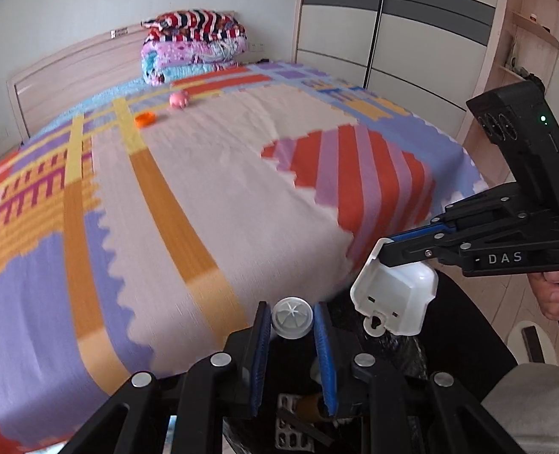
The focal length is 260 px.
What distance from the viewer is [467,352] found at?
287mm

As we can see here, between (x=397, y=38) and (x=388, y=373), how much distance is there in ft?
6.748

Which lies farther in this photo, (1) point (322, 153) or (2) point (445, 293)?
(2) point (445, 293)

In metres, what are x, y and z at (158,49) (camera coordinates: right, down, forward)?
(-0.720, -1.057, 1.160)

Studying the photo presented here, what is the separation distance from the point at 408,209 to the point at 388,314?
15.4 cm

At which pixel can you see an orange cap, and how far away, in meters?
(144, 118), 0.309 meters

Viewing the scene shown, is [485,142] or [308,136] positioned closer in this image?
[308,136]

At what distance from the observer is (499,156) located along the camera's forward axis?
55.59 inches

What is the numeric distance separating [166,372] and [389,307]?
15.6 cm

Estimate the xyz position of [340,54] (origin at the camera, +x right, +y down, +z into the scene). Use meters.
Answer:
(0.482, -1.449, 1.792)

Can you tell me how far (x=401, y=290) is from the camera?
0.544ft

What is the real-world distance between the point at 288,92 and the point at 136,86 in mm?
1556

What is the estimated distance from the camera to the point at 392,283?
0.170m

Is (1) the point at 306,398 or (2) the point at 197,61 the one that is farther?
(2) the point at 197,61

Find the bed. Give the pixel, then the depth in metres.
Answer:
[220, 210], 0.208 metres

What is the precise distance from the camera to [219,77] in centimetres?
47.2

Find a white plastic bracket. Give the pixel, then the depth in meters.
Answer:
[395, 299], 0.162 meters

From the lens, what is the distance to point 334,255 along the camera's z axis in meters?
0.204

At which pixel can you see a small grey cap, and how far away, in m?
[291,319], 0.116 m

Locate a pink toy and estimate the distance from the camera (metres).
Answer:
[178,100], 0.340 metres

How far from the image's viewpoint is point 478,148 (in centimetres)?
153.0

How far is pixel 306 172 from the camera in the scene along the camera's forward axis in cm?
25.2
